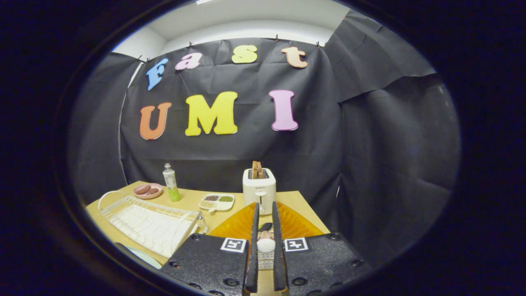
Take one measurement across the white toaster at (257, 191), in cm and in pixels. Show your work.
Actual size ≈ 11.0 cm
Edge pixels: (243, 191), (275, 191)
Apparent size = 275 - 243 = 32 px
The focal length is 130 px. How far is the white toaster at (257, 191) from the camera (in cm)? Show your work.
Distance = focal length * actual size / apparent size = 130 * 11.0 / 32 = 44.7 cm
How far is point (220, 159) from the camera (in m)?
0.75
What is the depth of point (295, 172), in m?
0.80
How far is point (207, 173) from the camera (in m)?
0.75
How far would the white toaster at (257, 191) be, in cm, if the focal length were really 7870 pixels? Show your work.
Distance = focal length * actual size / apparent size = 7870 * 11.0 / 32 = 2705.3 cm
